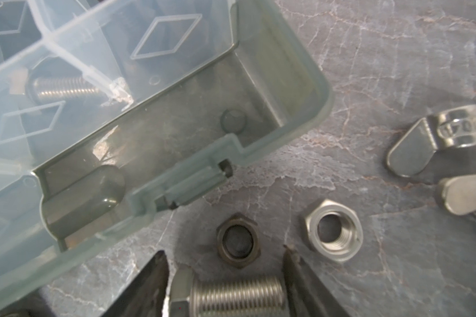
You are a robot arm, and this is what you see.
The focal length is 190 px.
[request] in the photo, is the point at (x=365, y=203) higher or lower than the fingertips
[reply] Higher
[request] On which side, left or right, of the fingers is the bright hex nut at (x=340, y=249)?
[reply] Right
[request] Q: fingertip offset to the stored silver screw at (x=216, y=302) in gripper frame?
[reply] 3 mm to the left, 6 mm down and 14 mm back
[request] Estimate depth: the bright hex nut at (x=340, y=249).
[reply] 87 mm
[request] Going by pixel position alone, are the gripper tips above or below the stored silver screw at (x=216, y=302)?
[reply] Above
